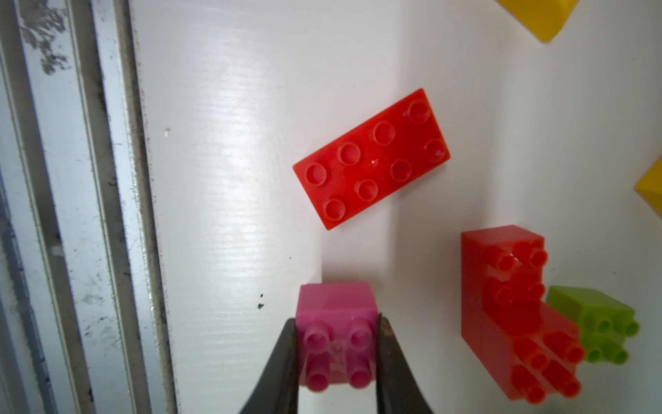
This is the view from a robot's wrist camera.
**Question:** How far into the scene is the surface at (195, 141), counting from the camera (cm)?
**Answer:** 10.9 centimetres

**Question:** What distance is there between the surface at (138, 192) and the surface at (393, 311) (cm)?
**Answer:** 14.5 centimetres

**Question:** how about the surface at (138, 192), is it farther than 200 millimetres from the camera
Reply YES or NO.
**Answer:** NO

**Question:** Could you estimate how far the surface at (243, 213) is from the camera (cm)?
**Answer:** 11.7 centimetres

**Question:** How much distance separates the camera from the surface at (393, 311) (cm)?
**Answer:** 13.5 centimetres

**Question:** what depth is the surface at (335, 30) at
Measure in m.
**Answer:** 0.105 metres

